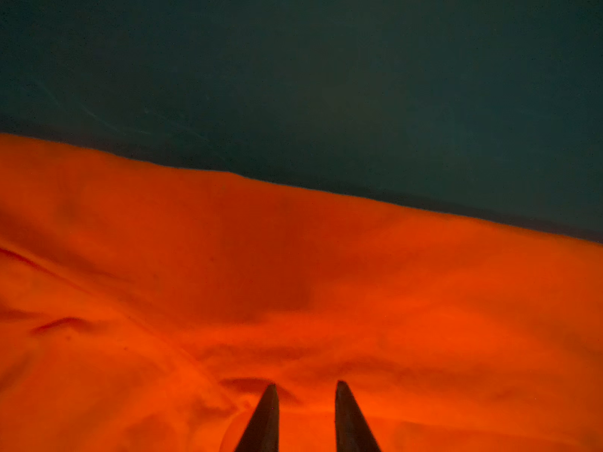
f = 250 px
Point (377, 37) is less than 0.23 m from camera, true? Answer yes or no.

yes

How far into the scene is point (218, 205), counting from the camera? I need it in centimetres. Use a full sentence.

Point (218, 205) appears at a camera distance of 12.3 cm.

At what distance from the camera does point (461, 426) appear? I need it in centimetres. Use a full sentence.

From the viewpoint of this photo, point (461, 426) is 13.3 cm away.

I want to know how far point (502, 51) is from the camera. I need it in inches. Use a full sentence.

Point (502, 51) has a depth from the camera of 5.1 in.

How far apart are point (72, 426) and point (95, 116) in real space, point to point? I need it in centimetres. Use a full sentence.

The vector from point (72, 426) to point (95, 116) has a length of 13.5 cm.

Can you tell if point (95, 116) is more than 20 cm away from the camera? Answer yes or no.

no

